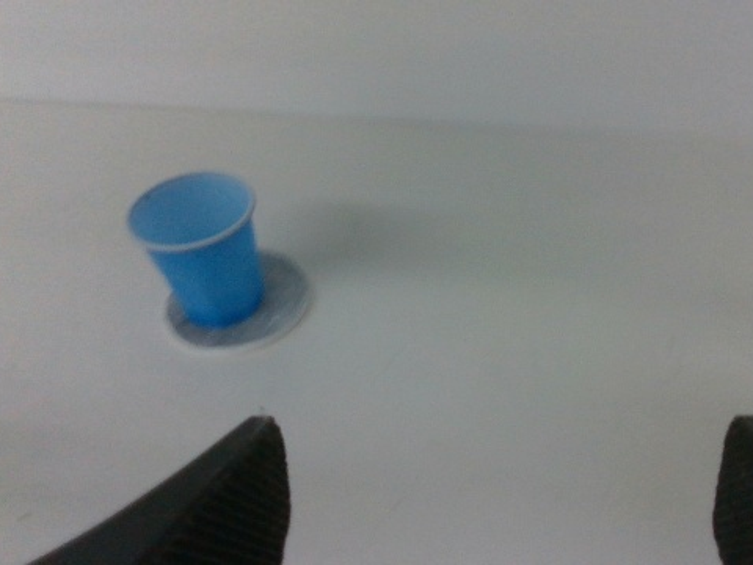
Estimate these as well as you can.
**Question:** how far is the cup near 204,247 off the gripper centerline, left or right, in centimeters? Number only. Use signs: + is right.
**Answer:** -14.7

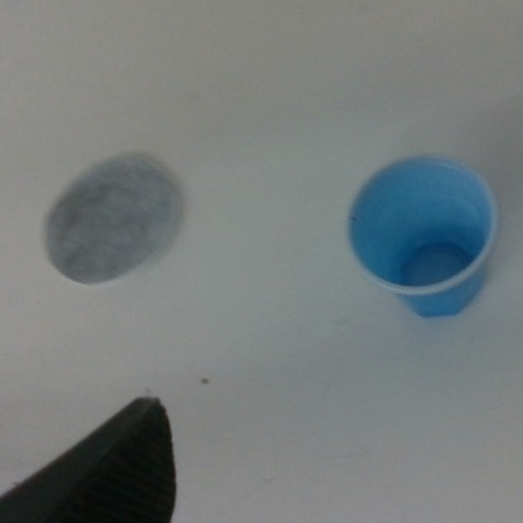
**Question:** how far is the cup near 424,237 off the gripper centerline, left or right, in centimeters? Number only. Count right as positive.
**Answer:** 3.8

